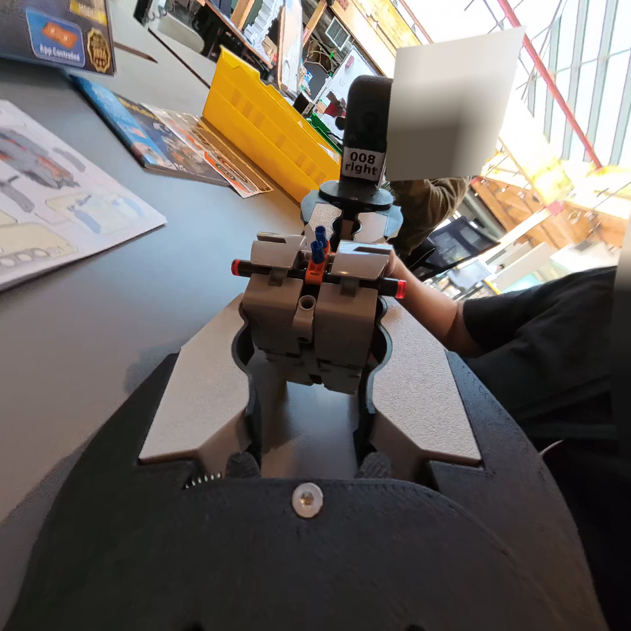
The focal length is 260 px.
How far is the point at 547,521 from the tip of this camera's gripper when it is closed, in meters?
0.124

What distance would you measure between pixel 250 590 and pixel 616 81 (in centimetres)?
776.3

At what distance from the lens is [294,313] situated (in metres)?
0.112

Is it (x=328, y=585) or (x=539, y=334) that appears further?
(x=539, y=334)

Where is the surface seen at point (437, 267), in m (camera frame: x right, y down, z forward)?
(0.587, -0.232, 1.269)

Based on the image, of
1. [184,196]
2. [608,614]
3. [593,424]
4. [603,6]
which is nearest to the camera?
[608,614]

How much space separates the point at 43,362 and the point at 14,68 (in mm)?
283

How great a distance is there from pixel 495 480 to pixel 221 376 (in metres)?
0.074

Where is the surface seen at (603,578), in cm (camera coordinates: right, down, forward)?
(18.9, 17.3, 17.4)

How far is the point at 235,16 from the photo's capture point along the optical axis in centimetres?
473.5

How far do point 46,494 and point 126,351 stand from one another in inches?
2.58

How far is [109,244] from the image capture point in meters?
0.173

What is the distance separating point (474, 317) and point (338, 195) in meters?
0.278

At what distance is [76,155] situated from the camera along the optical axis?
20.3 centimetres

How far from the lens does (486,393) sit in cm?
7.6

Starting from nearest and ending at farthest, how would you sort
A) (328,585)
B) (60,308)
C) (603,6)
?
1. (328,585)
2. (60,308)
3. (603,6)

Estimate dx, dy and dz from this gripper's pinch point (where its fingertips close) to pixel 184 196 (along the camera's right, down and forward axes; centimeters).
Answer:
(-13.5, -10.9, 12.1)

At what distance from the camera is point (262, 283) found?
0.117 metres

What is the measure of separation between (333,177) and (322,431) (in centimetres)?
45.5

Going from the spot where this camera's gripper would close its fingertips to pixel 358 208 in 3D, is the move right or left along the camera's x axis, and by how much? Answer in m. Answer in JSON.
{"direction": "right", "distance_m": 0.041}

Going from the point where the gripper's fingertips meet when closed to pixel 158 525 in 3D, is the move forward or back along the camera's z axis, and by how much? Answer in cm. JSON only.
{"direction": "back", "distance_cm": 10.6}

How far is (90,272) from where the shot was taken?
0.510ft

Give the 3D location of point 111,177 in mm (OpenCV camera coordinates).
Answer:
(-165, -112, 214)

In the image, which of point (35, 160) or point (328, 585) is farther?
point (35, 160)

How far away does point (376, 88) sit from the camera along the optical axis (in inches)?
8.10

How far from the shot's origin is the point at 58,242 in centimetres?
14.9
